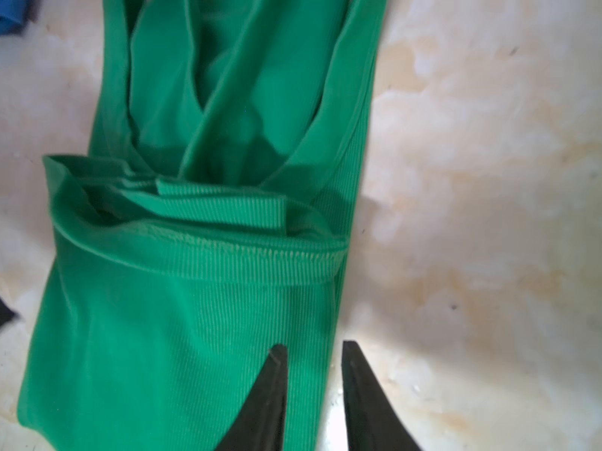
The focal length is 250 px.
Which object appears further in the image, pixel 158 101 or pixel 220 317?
pixel 158 101

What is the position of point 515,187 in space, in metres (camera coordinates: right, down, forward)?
(0.101, -0.017, 0.114)

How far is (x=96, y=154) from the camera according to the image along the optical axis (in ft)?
0.585

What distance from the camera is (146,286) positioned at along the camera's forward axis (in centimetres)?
13.6

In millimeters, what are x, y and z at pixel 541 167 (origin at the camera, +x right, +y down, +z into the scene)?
(112, -25, 111)

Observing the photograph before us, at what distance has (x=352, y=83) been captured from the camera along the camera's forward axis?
128mm

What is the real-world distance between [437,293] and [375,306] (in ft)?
0.100

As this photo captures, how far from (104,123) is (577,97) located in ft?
0.884

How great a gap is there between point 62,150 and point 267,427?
24.9 cm

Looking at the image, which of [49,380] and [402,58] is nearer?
[402,58]

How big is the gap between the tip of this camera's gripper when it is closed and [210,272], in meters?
0.053

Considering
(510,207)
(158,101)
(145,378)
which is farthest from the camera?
(158,101)

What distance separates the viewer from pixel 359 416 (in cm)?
6.6

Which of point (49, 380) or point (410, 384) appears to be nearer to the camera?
point (410, 384)

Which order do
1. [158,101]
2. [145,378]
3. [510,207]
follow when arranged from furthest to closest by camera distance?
[158,101] → [145,378] → [510,207]

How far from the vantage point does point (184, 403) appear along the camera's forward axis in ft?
0.427

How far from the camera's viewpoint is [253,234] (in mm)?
109

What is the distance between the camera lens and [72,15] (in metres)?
0.212

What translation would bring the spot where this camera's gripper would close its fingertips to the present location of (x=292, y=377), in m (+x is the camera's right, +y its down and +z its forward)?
(-0.007, 0.019, 0.027)

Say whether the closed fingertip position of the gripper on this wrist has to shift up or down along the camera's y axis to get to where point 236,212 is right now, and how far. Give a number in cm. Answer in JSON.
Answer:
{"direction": "up", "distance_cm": 5.4}

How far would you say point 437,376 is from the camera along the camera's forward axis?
11.9cm

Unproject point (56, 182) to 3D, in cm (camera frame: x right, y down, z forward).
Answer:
(-12.1, -2.0, 13.1)

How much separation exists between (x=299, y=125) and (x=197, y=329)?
0.108 meters

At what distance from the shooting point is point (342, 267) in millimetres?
131

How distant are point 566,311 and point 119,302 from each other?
0.704ft

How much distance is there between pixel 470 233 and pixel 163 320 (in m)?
0.158

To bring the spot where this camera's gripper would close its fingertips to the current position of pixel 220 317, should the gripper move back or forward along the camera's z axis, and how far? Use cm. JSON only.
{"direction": "forward", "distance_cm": 2.7}
